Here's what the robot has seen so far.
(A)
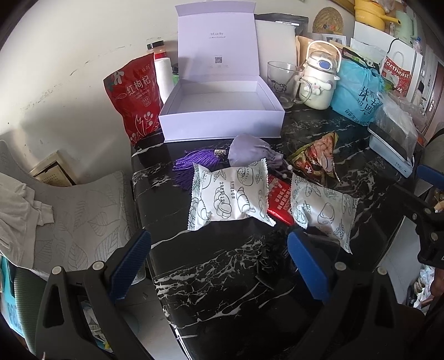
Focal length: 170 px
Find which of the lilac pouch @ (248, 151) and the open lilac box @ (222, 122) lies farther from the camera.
open lilac box
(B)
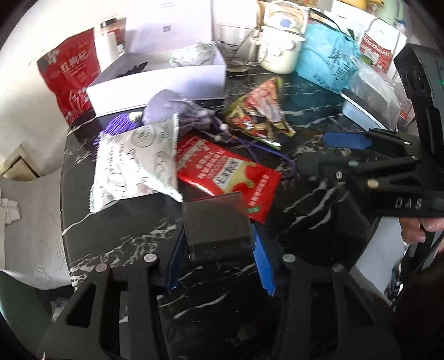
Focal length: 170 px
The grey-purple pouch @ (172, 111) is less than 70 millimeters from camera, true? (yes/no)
no
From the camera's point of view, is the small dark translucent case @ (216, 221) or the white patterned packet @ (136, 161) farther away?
white patterned packet
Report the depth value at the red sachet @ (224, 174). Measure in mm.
160
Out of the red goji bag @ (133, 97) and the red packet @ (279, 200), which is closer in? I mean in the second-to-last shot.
red packet
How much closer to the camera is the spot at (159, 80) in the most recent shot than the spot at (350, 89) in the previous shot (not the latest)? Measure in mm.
102
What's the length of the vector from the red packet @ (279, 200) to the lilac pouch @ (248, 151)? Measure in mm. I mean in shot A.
77
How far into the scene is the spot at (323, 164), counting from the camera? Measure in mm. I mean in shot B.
110
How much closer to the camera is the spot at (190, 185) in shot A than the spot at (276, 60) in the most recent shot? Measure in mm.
58
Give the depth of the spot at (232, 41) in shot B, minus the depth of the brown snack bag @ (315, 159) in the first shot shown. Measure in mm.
44
